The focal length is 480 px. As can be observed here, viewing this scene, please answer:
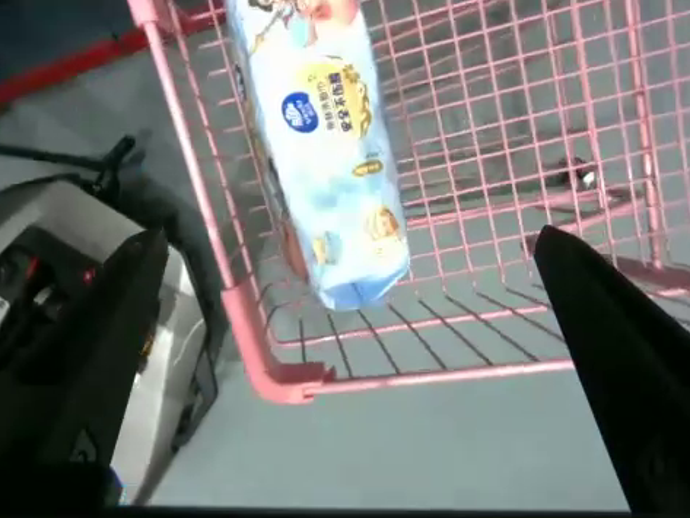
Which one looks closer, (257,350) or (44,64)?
(257,350)

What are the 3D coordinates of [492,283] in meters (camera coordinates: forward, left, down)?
(0.949, -0.283, 0.049)

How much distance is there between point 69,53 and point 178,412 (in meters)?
0.68

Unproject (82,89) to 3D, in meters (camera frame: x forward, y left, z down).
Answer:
(0.942, 0.544, -0.350)

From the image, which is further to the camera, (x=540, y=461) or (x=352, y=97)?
(x=540, y=461)

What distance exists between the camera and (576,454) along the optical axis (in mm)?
1027

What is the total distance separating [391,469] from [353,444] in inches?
4.01

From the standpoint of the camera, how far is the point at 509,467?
1.04 metres

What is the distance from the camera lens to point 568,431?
1.02m

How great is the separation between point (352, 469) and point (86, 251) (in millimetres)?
717

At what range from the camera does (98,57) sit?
84.4cm

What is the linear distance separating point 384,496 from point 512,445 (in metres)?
0.30

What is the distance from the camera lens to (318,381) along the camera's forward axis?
0.31 metres

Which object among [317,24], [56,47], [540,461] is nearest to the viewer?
[317,24]

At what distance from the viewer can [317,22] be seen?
28.5cm

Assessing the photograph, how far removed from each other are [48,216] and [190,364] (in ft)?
1.14

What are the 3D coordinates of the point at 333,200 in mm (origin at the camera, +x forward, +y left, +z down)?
(309, 9, -38)

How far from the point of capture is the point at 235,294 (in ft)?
0.99

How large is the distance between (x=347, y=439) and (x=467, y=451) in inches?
10.09

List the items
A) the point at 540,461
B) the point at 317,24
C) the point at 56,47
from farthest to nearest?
the point at 540,461
the point at 56,47
the point at 317,24

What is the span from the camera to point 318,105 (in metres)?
0.29

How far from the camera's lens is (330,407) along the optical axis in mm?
1025
